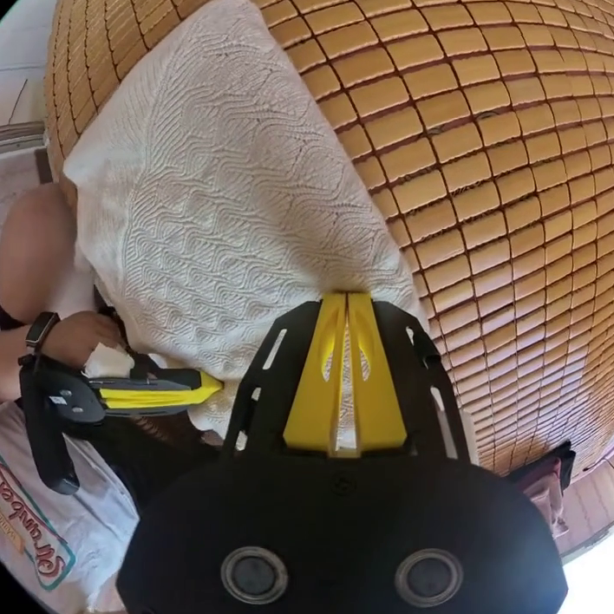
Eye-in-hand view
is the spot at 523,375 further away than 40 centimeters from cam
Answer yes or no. No
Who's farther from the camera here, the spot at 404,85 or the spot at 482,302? The spot at 482,302
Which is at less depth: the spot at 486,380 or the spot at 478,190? The spot at 478,190
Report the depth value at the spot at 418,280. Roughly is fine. About 17 centimeters
